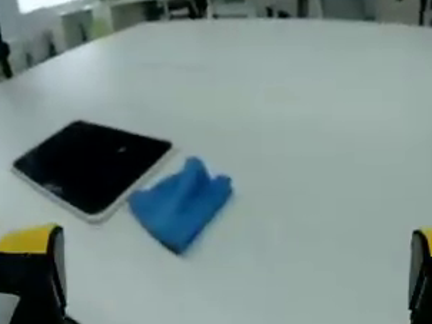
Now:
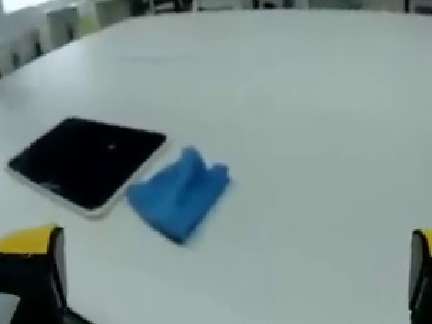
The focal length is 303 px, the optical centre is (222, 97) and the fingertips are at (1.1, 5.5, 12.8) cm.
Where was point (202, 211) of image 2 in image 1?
[202, 222]
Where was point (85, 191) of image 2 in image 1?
[87, 195]
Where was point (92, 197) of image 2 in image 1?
[94, 201]
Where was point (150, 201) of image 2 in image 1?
[151, 209]
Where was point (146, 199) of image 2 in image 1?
[147, 207]
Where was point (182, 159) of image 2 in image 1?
[185, 169]
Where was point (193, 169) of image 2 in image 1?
[196, 180]
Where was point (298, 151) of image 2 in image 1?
[304, 163]
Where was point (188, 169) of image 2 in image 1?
[191, 179]
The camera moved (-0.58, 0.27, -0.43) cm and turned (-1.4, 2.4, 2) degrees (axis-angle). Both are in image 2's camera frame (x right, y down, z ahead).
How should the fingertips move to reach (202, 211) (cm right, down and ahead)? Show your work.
Match in image 1: (202, 222)
Lens distortion: small
Without the rotation = (202, 222) rotated by (1.4, -2.4, -2) degrees = (194, 215)
Disparity in x = 194 - 202 = -8 px, too small to triangulate
Depth ≈ 27.5 cm
Right of the camera ≈ -2.0 cm
Down from the camera ≈ 10.9 cm
Offset = (right, down, depth) - fingertips = (-2.0, 10.9, 27.5) - (1.1, 5.5, 12.8) = (-3.1, 5.4, 14.7) cm
If I closed now, would that point be between the fingertips? no
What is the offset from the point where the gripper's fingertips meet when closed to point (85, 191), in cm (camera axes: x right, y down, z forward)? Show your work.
Match in image 1: (87, 195)
Lens distortion: too large to triangulate
Depth ≈ 31.6 cm
Right of the camera ≈ -16.1 cm
Down from the camera ≈ 11.0 cm
Offset = (right, down, depth) - fingertips = (-16.1, 11.0, 31.6) - (1.1, 5.5, 12.8) = (-17.2, 5.5, 18.8) cm
If I closed now, would that point be between the fingertips? no
